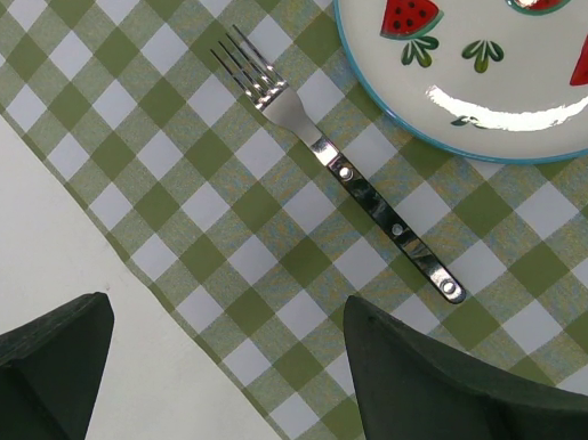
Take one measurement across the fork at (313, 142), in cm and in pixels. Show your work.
True size: about 21.9 cm
Opposite edges: (224, 41), (455, 303)
Size in the image = sqrt((455 - 224)^2 + (303 - 41)^2) = 349 px
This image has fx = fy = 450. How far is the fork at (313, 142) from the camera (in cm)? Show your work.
Depth = focal length * true size / size in the image = 450 * 21.9 / 349 = 28.2 cm
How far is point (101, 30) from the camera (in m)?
0.30
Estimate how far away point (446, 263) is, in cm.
27.1
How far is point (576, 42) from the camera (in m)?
0.24
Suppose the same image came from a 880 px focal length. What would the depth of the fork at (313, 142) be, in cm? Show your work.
Depth = focal length * true size / size in the image = 880 * 21.9 / 349 = 55.2 cm
